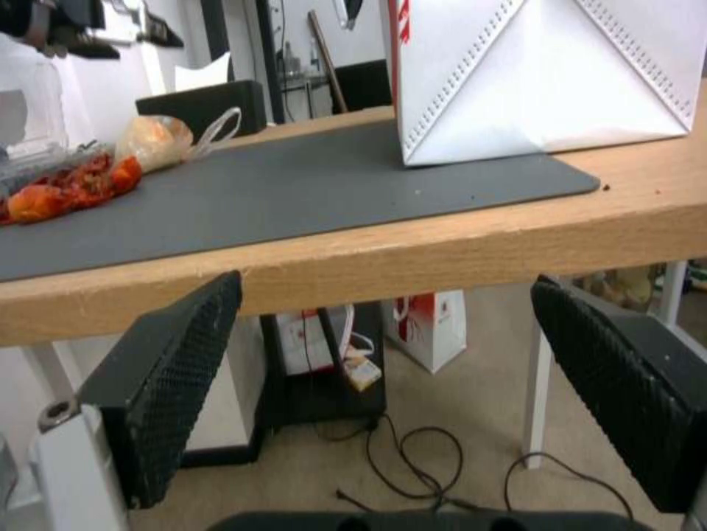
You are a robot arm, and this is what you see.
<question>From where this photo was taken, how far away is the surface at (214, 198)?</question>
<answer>Depth: 30.9 cm.</answer>
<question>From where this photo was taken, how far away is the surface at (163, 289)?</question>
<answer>Depth: 19.3 cm.</answer>
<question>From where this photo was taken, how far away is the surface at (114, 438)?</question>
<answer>Depth: 6.8 cm.</answer>
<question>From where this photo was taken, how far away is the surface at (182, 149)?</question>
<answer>Depth: 49.7 cm.</answer>
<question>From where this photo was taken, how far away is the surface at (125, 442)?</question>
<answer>Depth: 6.8 cm.</answer>
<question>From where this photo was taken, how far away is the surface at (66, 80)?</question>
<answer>Depth: 78.1 cm.</answer>
